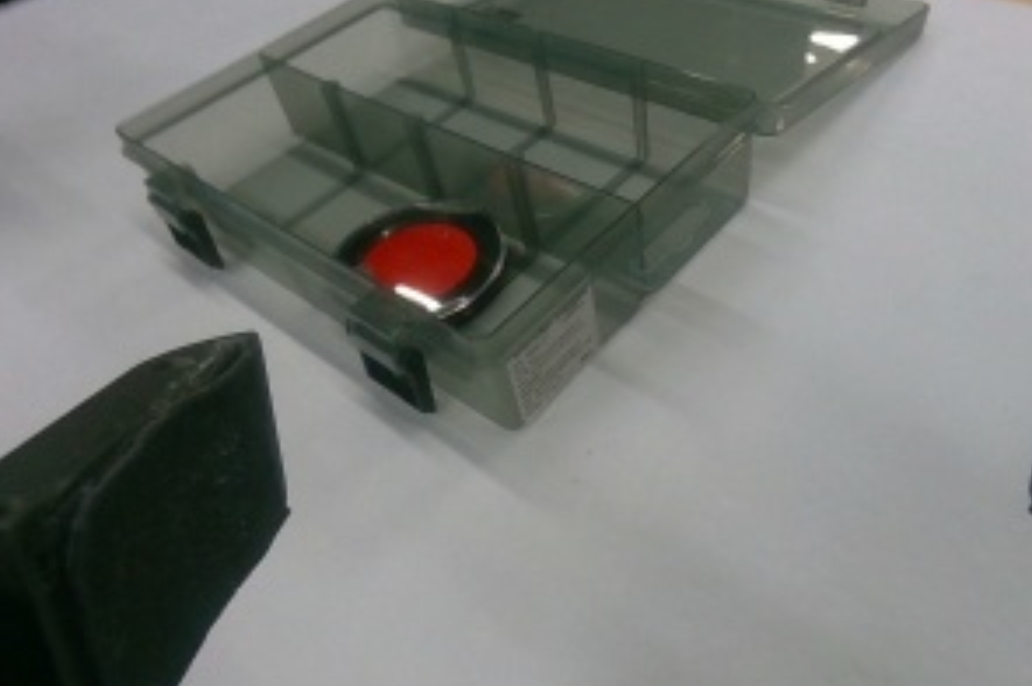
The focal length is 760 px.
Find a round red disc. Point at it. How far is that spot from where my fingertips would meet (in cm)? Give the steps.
Where the fingertips would meet: at (660, 415), depth ~ 11.2 cm
Round red disc: at (425, 257), depth ~ 25.8 cm
Ahead = object depth - fingertip depth = 25.8 - 11.2 = 14.6 cm
Right of the fingertips ~ -6.8 cm
Down from the fingertips ~ -4.5 cm
Distance = sqrt(ahead**2 + right**2 + down**2) = sqrt(14.6**2 + (-6.8)**2 + (-4.5)**2) = 16.7 cm
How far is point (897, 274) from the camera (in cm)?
24.0
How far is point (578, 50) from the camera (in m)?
0.282
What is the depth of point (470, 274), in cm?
25.0
